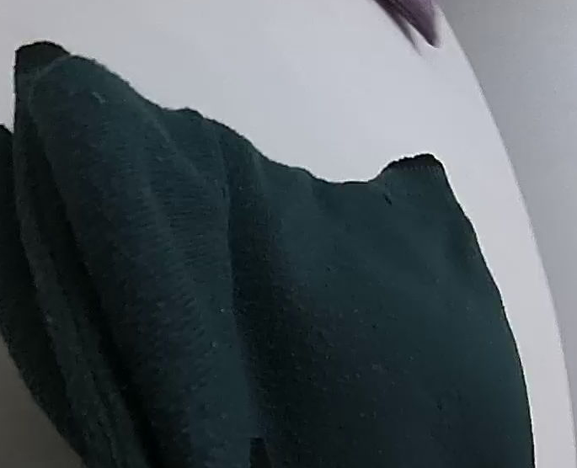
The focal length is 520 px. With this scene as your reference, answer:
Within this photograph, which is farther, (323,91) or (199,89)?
(323,91)

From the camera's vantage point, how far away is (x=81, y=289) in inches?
3.59

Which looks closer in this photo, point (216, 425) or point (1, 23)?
point (216, 425)

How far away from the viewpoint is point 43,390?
9.7 cm

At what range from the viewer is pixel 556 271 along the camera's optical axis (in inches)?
66.26

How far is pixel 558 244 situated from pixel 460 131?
1.126m

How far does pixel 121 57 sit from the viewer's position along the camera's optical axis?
28.7 centimetres

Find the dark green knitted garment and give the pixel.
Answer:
[267, 308]

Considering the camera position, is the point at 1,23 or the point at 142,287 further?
the point at 1,23

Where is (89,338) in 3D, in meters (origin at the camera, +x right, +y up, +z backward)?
(-0.036, -0.019, -0.088)

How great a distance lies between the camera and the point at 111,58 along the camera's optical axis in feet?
0.921

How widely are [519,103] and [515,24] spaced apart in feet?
1.413

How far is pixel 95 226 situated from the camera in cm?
9.1

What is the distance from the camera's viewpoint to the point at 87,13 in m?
0.283

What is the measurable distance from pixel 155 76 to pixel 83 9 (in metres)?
0.063

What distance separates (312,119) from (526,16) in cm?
215.0

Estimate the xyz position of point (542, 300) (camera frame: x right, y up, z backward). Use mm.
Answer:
(475, -101, -876)

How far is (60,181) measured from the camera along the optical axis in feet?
0.308
